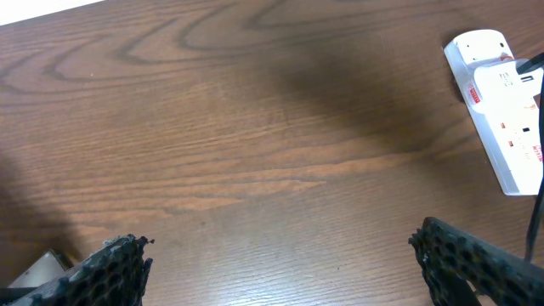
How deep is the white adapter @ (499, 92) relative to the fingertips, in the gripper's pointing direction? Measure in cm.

Only counting the approach direction, the white adapter @ (499, 92) is forward of the fingertip plane by 23cm.

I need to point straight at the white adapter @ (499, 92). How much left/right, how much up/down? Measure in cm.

Pointing the fingers straight at the white adapter @ (499, 92) calls for a shift of 25cm to the right and 1cm up.

